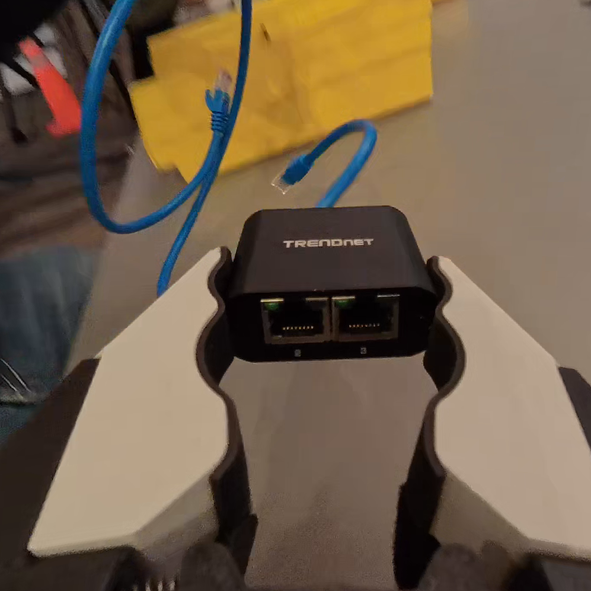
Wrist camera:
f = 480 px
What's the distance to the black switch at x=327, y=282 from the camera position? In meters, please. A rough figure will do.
The estimated depth of the black switch at x=327, y=282 from the camera is 0.12 m.
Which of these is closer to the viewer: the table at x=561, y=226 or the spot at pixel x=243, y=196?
Between the table at x=561, y=226 and the spot at pixel x=243, y=196, the one closer to the camera is the table at x=561, y=226.
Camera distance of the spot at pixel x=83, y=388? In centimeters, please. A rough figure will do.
In camera coordinates, the spot at pixel x=83, y=388 has a depth of 9 cm.
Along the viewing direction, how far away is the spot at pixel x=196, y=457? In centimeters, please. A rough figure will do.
The estimated depth of the spot at pixel x=196, y=457 from the camera is 7 cm.
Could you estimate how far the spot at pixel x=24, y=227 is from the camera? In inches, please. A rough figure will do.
Along the camera's viewing axis, the spot at pixel x=24, y=227 is 98 in out.
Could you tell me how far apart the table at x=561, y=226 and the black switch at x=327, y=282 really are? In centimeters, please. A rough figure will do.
The estimated distance from the black switch at x=327, y=282 to the table at x=561, y=226 is 24 cm.
